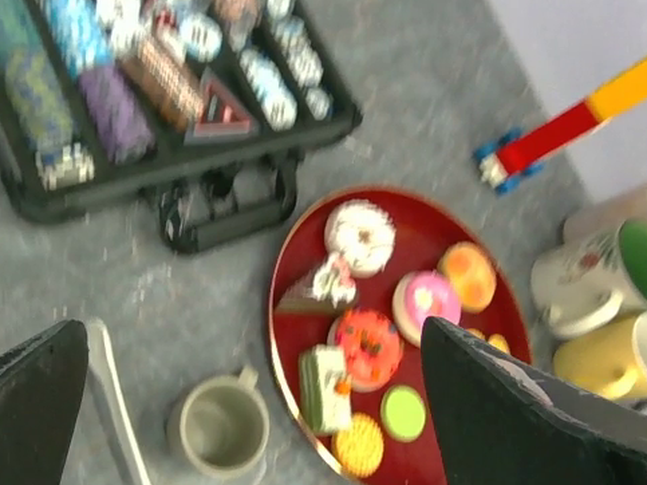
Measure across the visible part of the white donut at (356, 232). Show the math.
Real span ≈ 7.0 cm
Opposite edges: (335, 209), (387, 261)
Span in pixels = √((387 − 335)² + (261 − 209)²) = 74 px
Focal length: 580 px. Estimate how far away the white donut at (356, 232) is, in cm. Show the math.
Depth = focal length × real span / span in pixels = 580 × 7.0 / 74 = 54.9 cm
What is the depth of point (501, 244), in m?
0.674
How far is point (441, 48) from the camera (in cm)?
75.3
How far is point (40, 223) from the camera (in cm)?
44.1
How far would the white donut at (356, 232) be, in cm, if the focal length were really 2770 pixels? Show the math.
Depth = focal length × real span / span in pixels = 2770 × 7.0 / 74 = 262.0 cm
